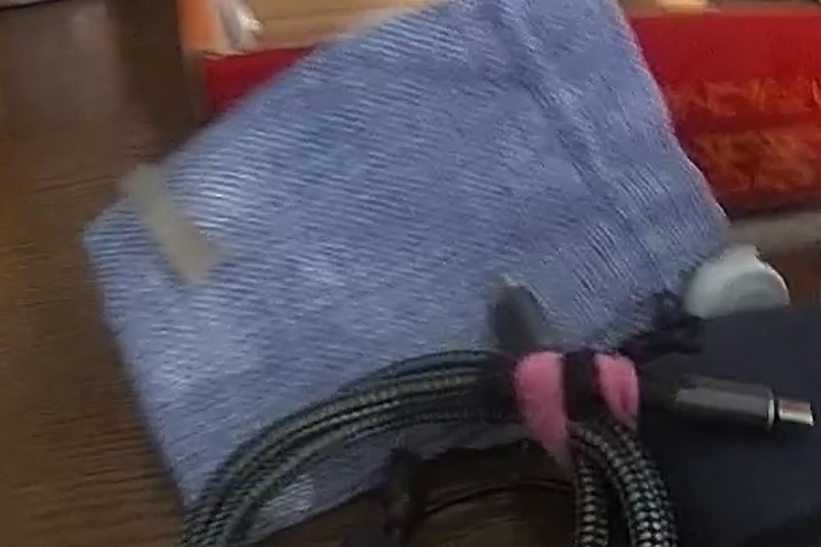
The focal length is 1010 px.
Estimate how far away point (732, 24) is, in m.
0.241
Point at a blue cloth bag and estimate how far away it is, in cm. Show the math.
Location: (478, 139)
Opposite edges: (122, 354), (664, 103)
Size in the image = √((664 − 122)² + (354 − 103)²) = 597 px
Real size ≈ 14.1 cm
Depth = focal length × real size / size in the image = 1010 × 14.1 / 597 = 23.9 cm
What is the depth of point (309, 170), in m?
0.226
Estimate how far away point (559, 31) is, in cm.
22.4
